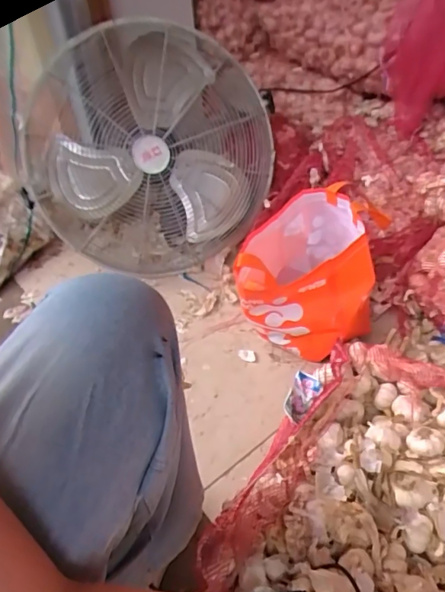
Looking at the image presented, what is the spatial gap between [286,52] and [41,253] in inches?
32.96

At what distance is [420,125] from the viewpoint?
1019 millimetres

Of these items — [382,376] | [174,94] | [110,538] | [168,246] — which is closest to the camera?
[110,538]

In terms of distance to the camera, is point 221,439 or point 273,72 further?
point 273,72

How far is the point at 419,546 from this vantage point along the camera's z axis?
578 millimetres

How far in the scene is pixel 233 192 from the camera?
109.2 cm

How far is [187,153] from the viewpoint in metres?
1.042

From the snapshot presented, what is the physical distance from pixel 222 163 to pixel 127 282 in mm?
717

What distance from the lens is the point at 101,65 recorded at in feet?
3.362

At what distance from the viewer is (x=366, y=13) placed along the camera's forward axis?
102.4cm

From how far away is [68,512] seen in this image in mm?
344

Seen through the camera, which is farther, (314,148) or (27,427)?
(314,148)

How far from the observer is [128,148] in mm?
1033

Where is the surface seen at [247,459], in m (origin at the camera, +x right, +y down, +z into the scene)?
(0.040, 0.266, 0.762)

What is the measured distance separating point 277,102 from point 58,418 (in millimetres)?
1155

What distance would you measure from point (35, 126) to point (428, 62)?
32.58 inches

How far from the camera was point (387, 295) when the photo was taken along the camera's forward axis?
3.099ft

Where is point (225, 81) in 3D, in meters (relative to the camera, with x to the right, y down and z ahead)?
(0.008, -0.506, 1.108)

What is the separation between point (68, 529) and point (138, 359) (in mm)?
132

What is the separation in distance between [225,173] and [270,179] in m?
0.107

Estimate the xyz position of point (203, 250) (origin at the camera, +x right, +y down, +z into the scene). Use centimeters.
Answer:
(-4.6, -11.2, 116.1)

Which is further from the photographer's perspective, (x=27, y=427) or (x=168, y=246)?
(x=168, y=246)

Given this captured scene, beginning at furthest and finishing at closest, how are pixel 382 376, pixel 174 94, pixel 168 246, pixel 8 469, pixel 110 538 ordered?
pixel 168 246, pixel 174 94, pixel 382 376, pixel 110 538, pixel 8 469
